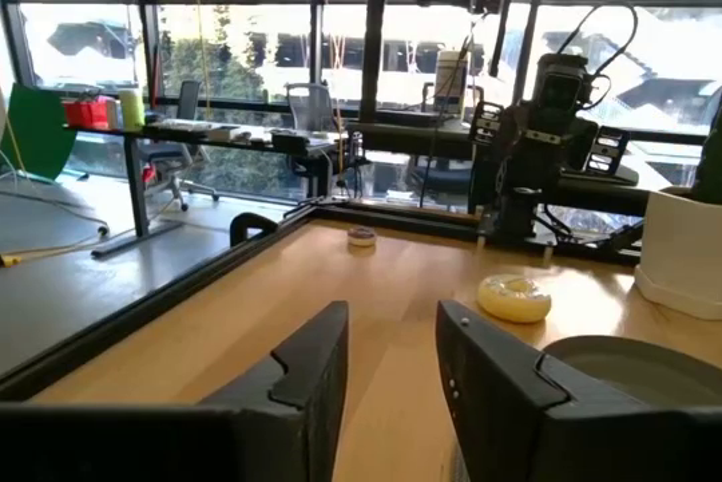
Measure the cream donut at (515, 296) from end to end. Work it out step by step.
Physical span ≈ 8.0 cm
Edges: (478, 293), (551, 303)
Span in pixels = √((551 - 478)² + (303 - 293)²) = 74 px
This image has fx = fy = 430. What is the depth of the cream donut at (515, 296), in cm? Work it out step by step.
Depth = focal length × physical span / span in pixels = 430 × 8.0 / 74 = 46.5 cm
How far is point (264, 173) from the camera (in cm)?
351.3
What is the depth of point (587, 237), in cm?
73.0
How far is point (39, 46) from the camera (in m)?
3.71
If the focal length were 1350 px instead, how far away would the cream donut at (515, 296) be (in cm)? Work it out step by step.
Depth = focal length × physical span / span in pixels = 1350 × 8.0 / 74 = 145.9 cm
